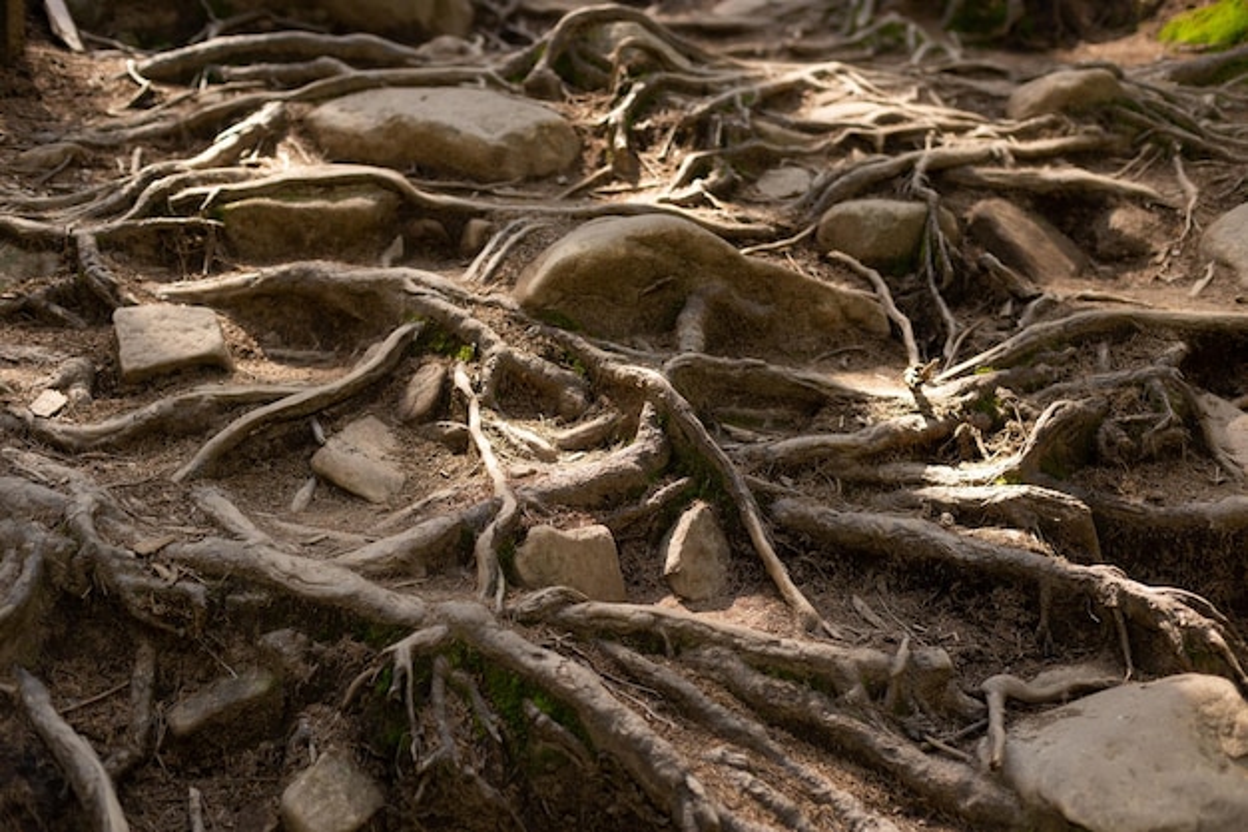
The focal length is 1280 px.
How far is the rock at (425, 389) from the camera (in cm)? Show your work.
Endpoints: (439, 361), (406, 424)
Real size ≈ 27.3 cm
Size in pixels = √((439 − 406)² + (424 − 361)²) = 71 px
Depth = focal length × real size ÷ size in pixels = 1280 × 27.3 ÷ 71 = 492.2 cm
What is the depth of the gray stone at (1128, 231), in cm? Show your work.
Endpoints: (1092, 230), (1166, 230)
Real size ≈ 38.3 cm
Size in pixels = 1166 − 1092 = 74 px
Depth = focal length × real size ÷ size in pixels = 1280 × 38.3 ÷ 74 = 662.5 cm
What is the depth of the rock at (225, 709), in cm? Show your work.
Endpoints: (168, 730), (283, 689)
Real size ≈ 35.5 cm
Size in pixels = √((283 − 168)² + (730 − 689)²) = 122 px
Depth = focal length × real size ÷ size in pixels = 1280 × 35.5 ÷ 122 = 372.5 cm
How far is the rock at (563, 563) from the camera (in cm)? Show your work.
Endpoints: (514, 563), (620, 563)
Real size ≈ 34.2 cm
Size in pixels = 620 − 514 = 106 px
Depth = focal length × real size ÷ size in pixels = 1280 × 34.2 ÷ 106 = 413.0 cm
